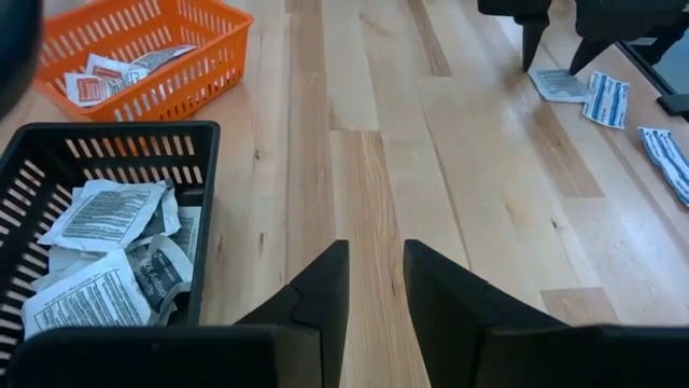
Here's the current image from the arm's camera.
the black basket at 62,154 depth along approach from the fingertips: 116 millimeters
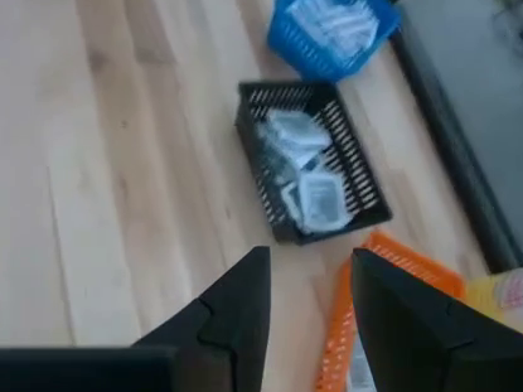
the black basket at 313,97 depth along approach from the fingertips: 330 millimeters
